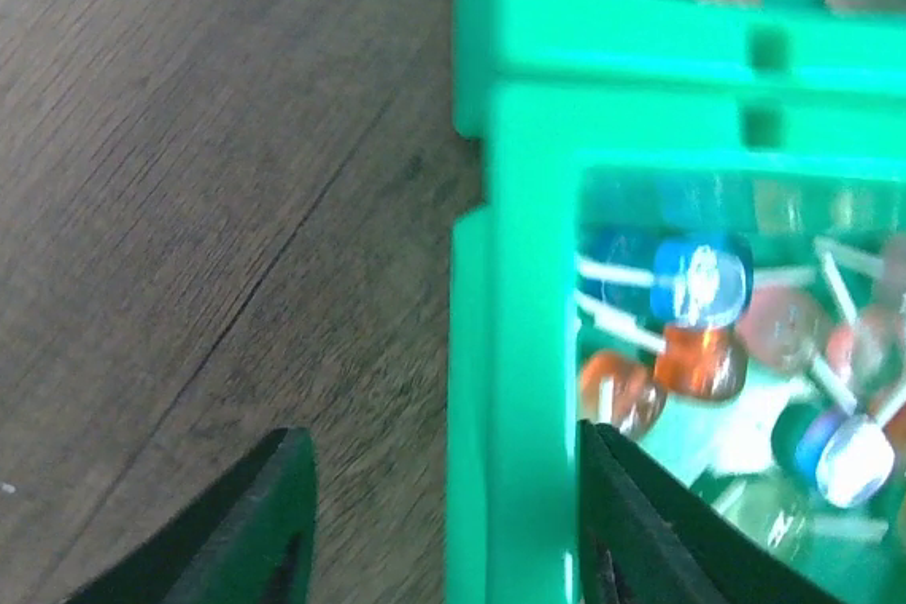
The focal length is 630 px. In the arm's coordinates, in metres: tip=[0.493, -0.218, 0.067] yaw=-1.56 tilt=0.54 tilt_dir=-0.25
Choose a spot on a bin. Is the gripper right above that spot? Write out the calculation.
Bin: at (531, 19)
Going straight down, the gripper lands at: (444, 462)
Offset right in the image ≈ 0.007 m
Offset up in the image ≈ 0.058 m
Image right, in the arm's axes = (cos(yaw), sin(yaw)) = (cos(-1.56), sin(-1.56)) = (0.011, -1.000)
Image up, in the arm's axes = (-sin(yaw), cos(yaw)) = (1.000, 0.011)
Move = offset right × image right + offset up × image up = 0.007 × (0.011, -1.000) + 0.058 × (1.000, 0.011) = (0.058, -0.006) m
New position = tip + move = (0.493, -0.218) + (0.058, -0.006) = (0.551, -0.224) m
Distance to move = √(0.058² + (-0.006)²) = 0.058 m
Lined up (within 0.02 m)? 0.058 ≥ 0.02, so no
